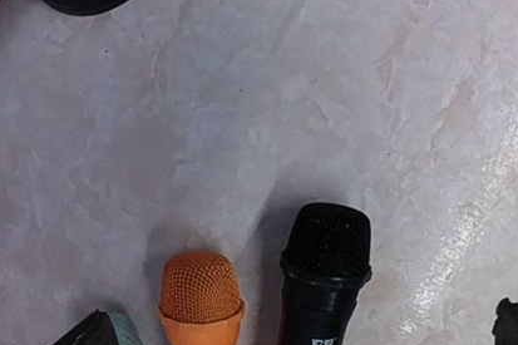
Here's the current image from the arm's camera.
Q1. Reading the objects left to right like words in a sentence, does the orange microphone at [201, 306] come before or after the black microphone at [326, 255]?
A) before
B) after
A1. A)

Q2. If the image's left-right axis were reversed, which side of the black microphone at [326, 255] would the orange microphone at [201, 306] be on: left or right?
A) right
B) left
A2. A)

